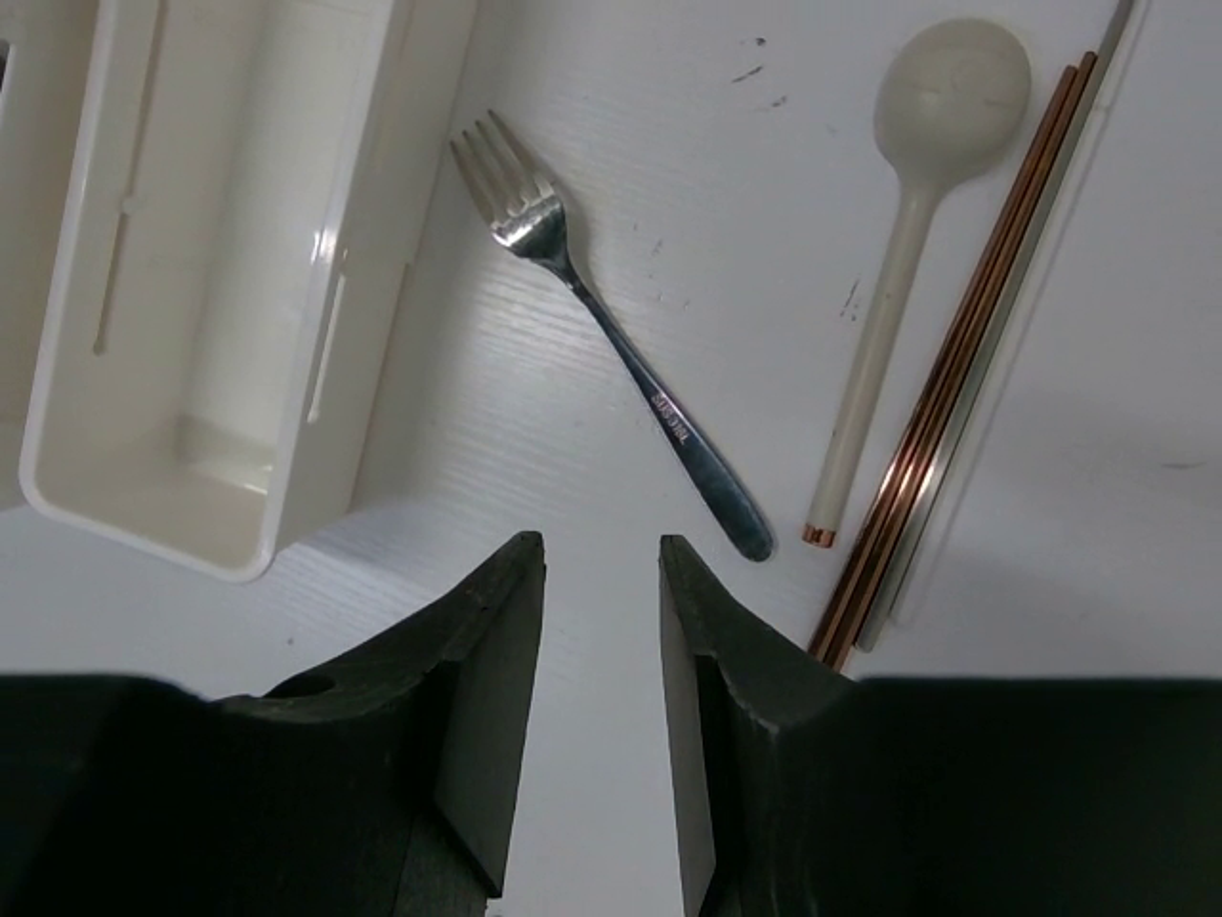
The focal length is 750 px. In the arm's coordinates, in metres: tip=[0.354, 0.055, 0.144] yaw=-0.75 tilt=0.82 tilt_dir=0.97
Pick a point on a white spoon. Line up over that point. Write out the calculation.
White spoon: at (957, 86)
Going straight down, the gripper lands at: (673, 484)
Gap right in the image ≈ 0.090 m
Gap up in the image ≈ 0.126 m
Image right, in the arm's axes = (cos(yaw), sin(yaw)) = (cos(-0.75), sin(-0.75)) = (0.732, -0.682)
Image up, in the arm's axes = (-sin(yaw), cos(yaw)) = (0.682, 0.732)
Move = gap right × image right + gap up × image up = 0.090 × (0.732, -0.682) + 0.126 × (0.682, 0.732) = (0.152, 0.031) m
New position = tip + move = (0.354, 0.055) + (0.152, 0.031) = (0.506, 0.086) m
Length of the move = √(0.152² + 0.031²) = 0.155 m
Already lined up (within 0.02 m)? 0.155 ≥ 0.02, so no
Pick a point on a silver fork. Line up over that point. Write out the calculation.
Silver fork: at (516, 195)
Going straight down, the gripper lands at: (673, 484)
Gap right in the image ≈ -0.056 m
Gap up in the image ≈ 0.104 m
Image right, in the arm's axes = (cos(yaw), sin(yaw)) = (cos(-0.75), sin(-0.75)) = (0.732, -0.682)
Image up, in the arm's axes = (-sin(yaw), cos(yaw)) = (0.682, 0.732)
Move = gap right × image right + gap up × image up = -0.056 × (0.732, -0.682) + 0.104 × (0.682, 0.732) = (0.030, 0.114) m
New position = tip + move = (0.354, 0.055) + (0.030, 0.114) = (0.384, 0.169) m
Length of the move = √(0.030² + 0.114²) = 0.118 m
Already lined up (within 0.02 m)? 0.118 ≥ 0.02, so no
